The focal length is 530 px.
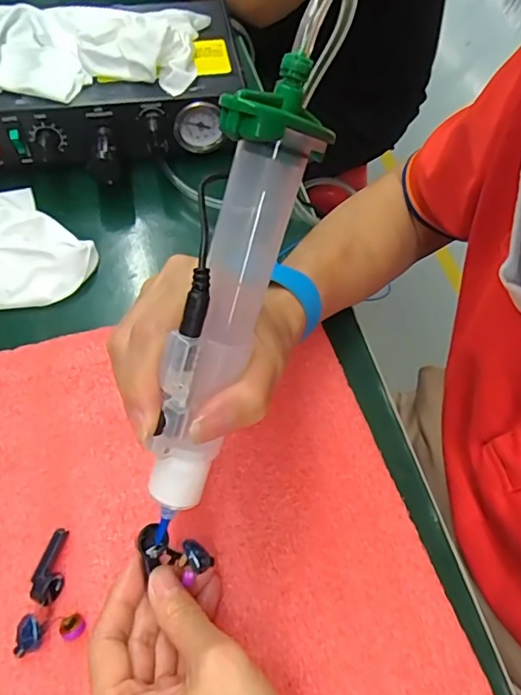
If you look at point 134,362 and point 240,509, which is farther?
point 240,509

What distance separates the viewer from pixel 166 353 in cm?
19.9

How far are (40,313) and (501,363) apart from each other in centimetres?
29.7

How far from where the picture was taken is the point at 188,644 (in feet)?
0.69

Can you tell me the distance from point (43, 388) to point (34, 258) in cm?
9.6

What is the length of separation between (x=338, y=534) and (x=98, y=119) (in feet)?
1.14

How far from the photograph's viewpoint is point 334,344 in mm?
358

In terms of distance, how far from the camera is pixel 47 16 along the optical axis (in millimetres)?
429

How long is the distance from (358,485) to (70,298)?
23.2cm

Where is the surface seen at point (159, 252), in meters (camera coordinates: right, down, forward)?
(-0.077, -0.073, 0.401)

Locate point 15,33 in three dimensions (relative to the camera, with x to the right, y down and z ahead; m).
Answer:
(-0.202, -0.260, 0.432)

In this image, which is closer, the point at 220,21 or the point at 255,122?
the point at 255,122

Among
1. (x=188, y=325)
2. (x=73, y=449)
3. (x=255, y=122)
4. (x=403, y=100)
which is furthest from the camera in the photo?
(x=403, y=100)

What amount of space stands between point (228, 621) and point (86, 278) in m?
0.24

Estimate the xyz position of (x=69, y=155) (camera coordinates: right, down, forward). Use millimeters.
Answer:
(-155, -156, 425)

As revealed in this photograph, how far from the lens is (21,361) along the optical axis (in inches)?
13.07

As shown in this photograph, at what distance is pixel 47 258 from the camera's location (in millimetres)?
362

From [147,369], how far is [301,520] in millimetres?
141

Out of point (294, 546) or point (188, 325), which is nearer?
point (188, 325)

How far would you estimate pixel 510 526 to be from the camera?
0.932ft

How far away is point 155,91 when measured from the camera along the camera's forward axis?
0.40m

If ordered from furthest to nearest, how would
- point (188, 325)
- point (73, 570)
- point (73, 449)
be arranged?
point (73, 449)
point (73, 570)
point (188, 325)

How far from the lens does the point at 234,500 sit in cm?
29.2
